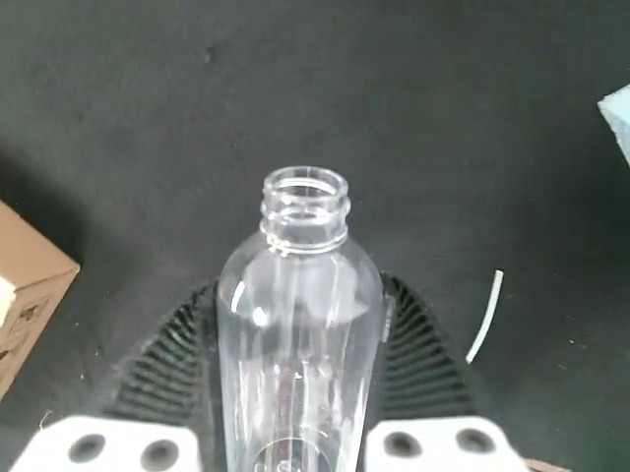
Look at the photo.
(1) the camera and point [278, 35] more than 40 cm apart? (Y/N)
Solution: N
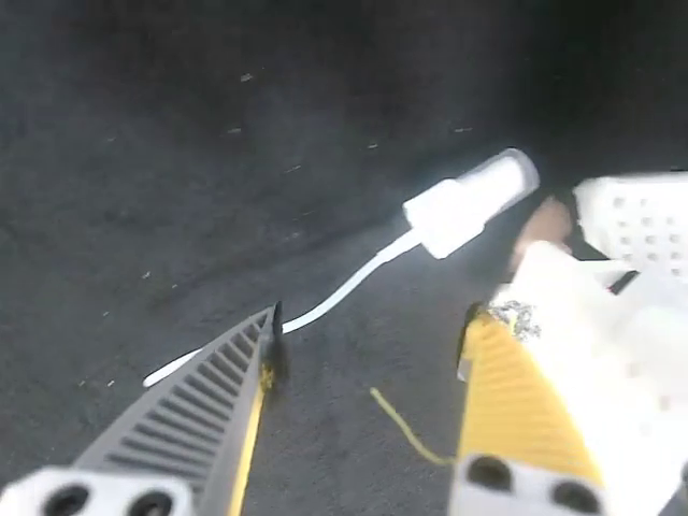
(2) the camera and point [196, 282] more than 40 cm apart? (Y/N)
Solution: N
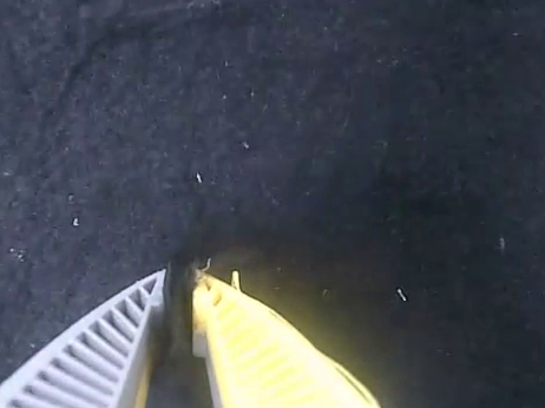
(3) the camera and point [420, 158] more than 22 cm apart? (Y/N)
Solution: N
